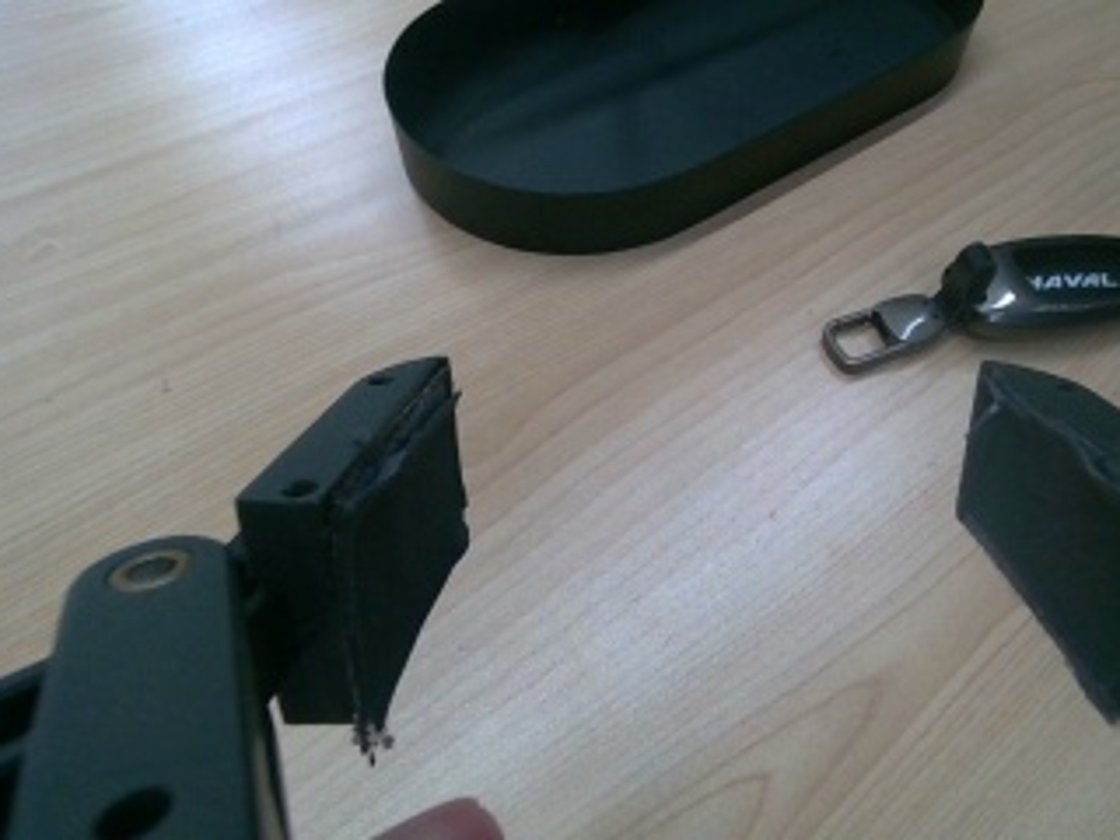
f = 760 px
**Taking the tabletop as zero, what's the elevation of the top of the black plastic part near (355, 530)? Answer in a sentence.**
Measured up from the tabletop, the highest point of the black plastic part near (355, 530) is at 12.9 cm.

